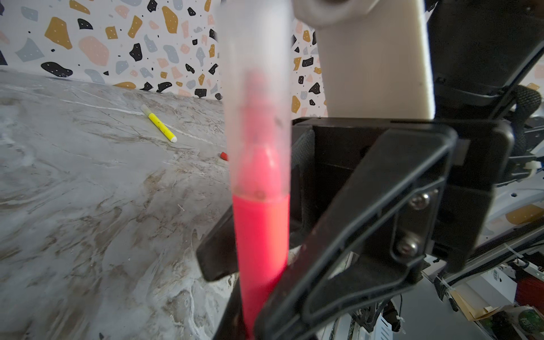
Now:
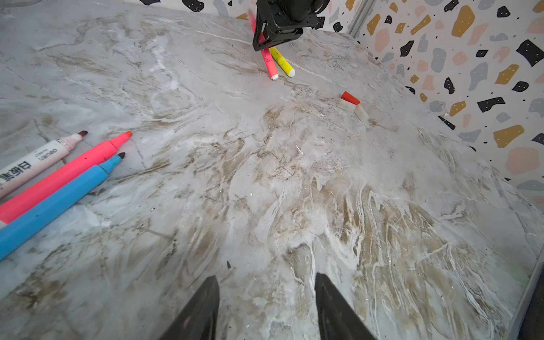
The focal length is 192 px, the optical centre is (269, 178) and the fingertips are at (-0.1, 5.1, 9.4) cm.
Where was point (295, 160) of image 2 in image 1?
[177, 217]
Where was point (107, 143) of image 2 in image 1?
out of view
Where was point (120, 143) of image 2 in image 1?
out of view
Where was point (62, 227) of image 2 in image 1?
out of view
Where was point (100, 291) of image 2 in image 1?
out of view
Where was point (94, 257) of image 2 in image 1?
out of view
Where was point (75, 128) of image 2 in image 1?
out of view
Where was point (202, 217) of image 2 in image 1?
[67, 298]
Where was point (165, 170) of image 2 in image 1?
[14, 258]
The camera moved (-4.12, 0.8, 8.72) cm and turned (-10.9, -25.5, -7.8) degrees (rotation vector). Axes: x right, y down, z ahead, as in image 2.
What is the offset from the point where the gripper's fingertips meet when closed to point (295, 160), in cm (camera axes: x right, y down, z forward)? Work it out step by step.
Match in image 1: (177, 217)
Lens distortion: small
With the camera's turn undone = (177, 217) rotated by (10.9, 25.5, 7.8) degrees = (268, 172)
Disparity in x = 268 - 295 = -27 px
Pixels from centre = 268 - 269 = -1 px
Depth = (focal length * move right - pixels from centre * move ahead) / disparity = (192 * (-4.12) - (-1) * 8.72) / (-27) = (-791.04 - (-8.72)) / (-27) = -782.32 / (-27) = 29.0 cm
Right of the camera ~ 4.1 cm
Down from the camera ~ -2.5 cm
Offset = (right, down, depth) - fingertips = (4.1, -2.5, 29.0) - (-0.1, 5.1, 9.4) = (4.2, -7.6, 19.6) cm
Between the fingers? no
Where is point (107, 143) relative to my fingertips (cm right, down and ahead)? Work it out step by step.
Match in image 1: out of view, so can't triangulate
Depth ~ 19.6 cm
Right of the camera ~ -16.5 cm
Down from the camera ~ -3.4 cm
Offset = (right, down, depth) - fingertips = (-16.5, -3.4, 19.6) - (-0.1, 5.1, 9.4) = (-16.4, -8.5, 10.2) cm
Between the fingers? no
